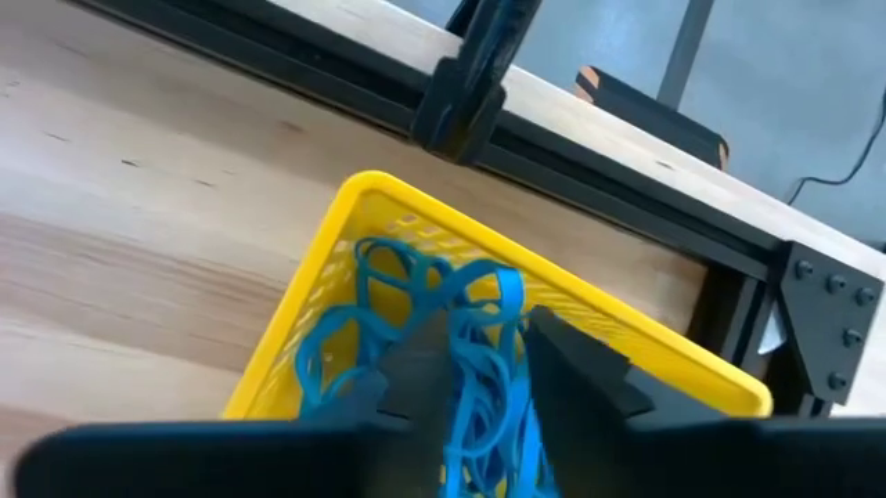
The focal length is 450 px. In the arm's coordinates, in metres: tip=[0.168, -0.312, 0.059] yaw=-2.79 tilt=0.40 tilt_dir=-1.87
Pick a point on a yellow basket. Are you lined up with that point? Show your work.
Yellow basket: at (413, 215)
Spot straight below the gripper: (453, 299)
Error right in the image ≈ -0.018 m
Error up in the image ≈ 0.027 m
Image right, in the arm's axes = (cos(yaw), sin(yaw)) = (cos(-2.79), sin(-2.79)) = (-0.939, -0.344)
Image up, in the arm's axes = (-sin(yaw), cos(yaw)) = (0.344, -0.939)
Move = error right × image right + error up × image up = -0.018 × (-0.939, -0.344) + 0.027 × (0.344, -0.939) = (0.026, -0.019) m
New position = tip + move = (0.168, -0.312) + (0.026, -0.019) = (0.194, -0.331) m
Length of the move = √(0.026² + (-0.019)²) = 0.032 m
Lined up (within 0.02 m)? 0.032 ≥ 0.02, so no
